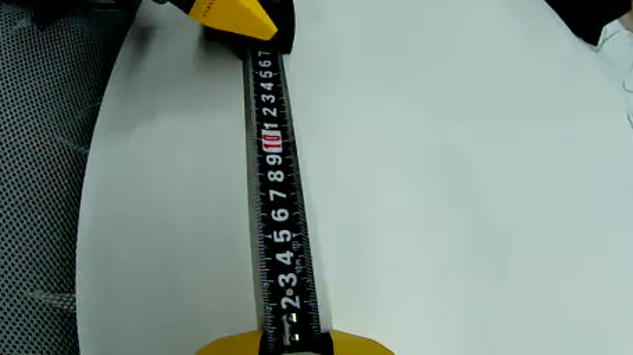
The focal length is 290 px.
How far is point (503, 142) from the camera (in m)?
0.163
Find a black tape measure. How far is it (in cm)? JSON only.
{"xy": [290, 322], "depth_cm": 10.7}
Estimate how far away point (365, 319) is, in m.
0.129
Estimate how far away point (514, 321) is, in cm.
12.3
